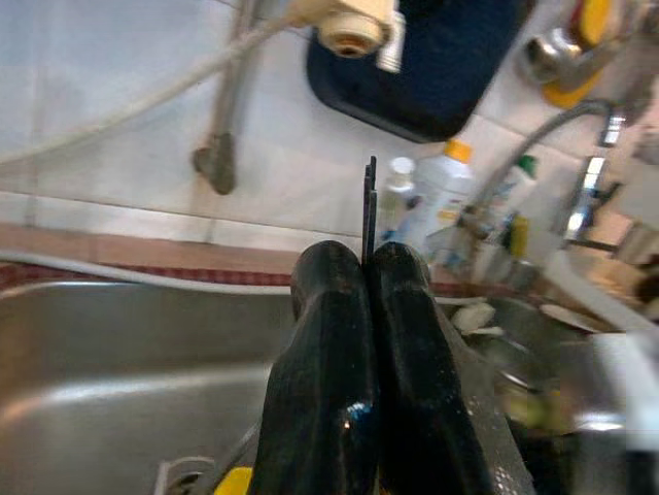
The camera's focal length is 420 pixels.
Prompt: Please determine how far apart the spot at (82, 275) and the spot at (49, 263) are. I need it in mm. Just the number.
Response: 29

Prompt: Please compute the straight-line distance between the spot at (80, 80) and the spot at (394, 223). I need it in mm. Just the number.
Response: 372

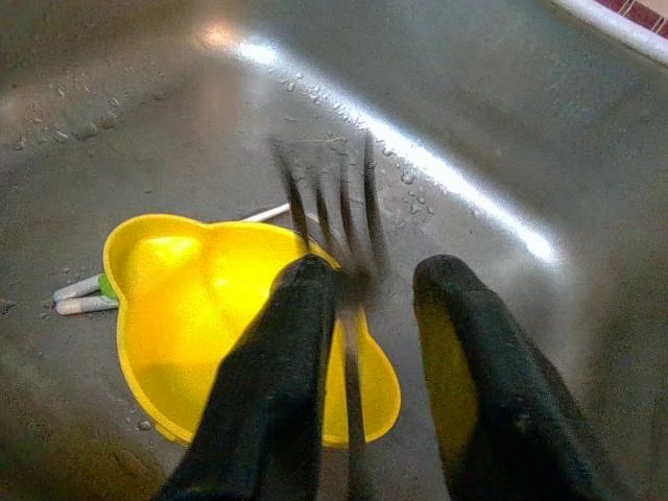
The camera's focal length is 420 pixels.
Prompt: Please determine how far apart the spot at (354, 139) and the spot at (168, 34) are. I need it in mm. Just the number.
Response: 151

Prompt: Please compute the straight-line distance between the spot at (582, 51) and the spot at (622, 375). I need it in mm. Just the number.
Response: 173

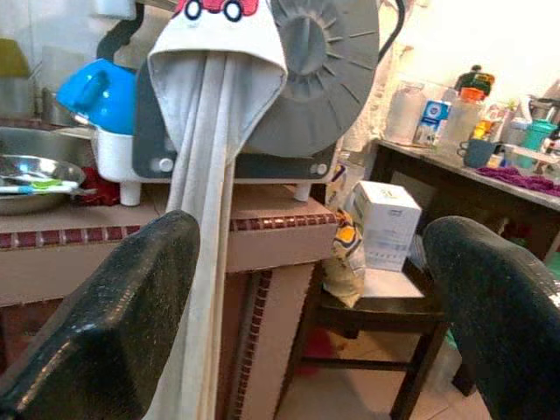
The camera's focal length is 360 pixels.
Prompt: Please determine how far apart the snack bag @ (343, 254) and the dark stool @ (376, 316) are. I need it in mm. Just the number.
Response: 162

Prompt: Please compute the straight-line distance between the spot at (261, 131) and the spot at (353, 184). I need it in mm. Just the number.
Response: 623

